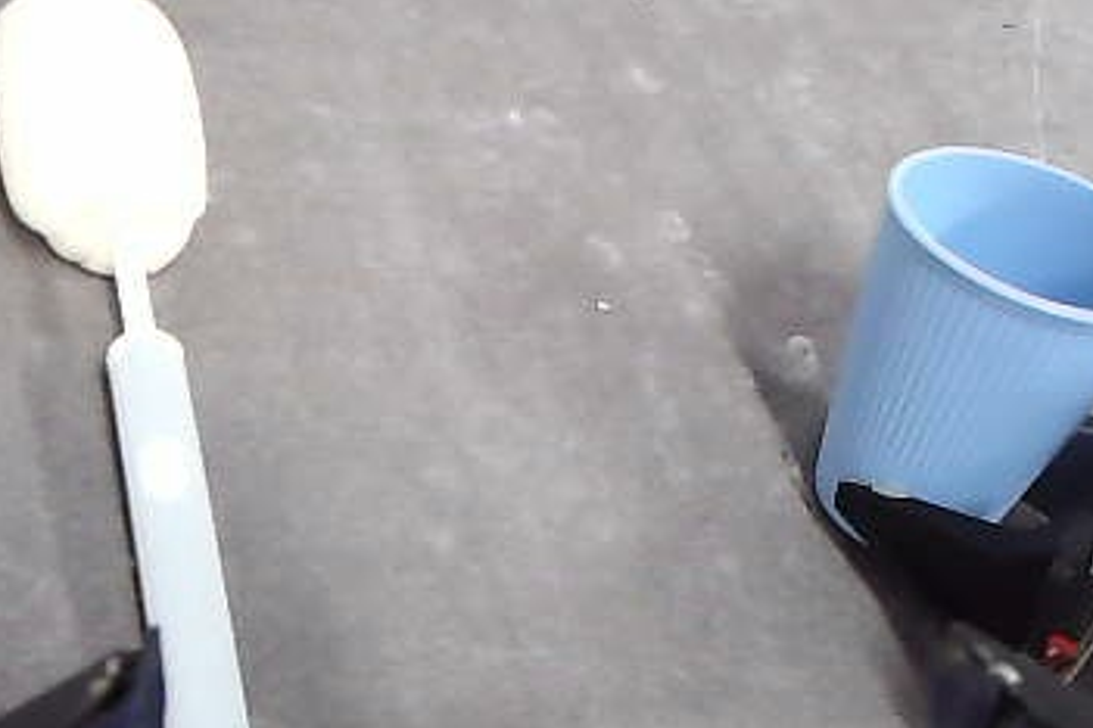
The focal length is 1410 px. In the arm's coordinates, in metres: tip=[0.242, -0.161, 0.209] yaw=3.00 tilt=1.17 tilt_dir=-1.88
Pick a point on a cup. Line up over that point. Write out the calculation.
Cup: at (1060, 253)
Spot straight below the gripper: below the picture
Gap right in the picture ≈ 0.192 m
Gap up in the picture ≈ 0.243 m
Picture right, in the arm's axes = (cos(yaw), sin(yaw)) = (cos(3.00), sin(3.00)) = (-0.990, 0.141)
Picture up, in the arm's axes = (-sin(yaw), cos(yaw)) = (-0.141, -0.990)
Move = gap right × picture right + gap up × picture up = 0.192 × (-0.990, 0.141) + 0.243 × (-0.141, -0.990) = (-0.224, -0.213) m
New position = tip + move = (0.242, -0.161) + (-0.224, -0.213) = (0.018, -0.374) m
Distance to move = √((-0.224)² + (-0.213)²) = 0.309 m
Lined up already (within 0.02 m)? 0.309 ≥ 0.02, so no
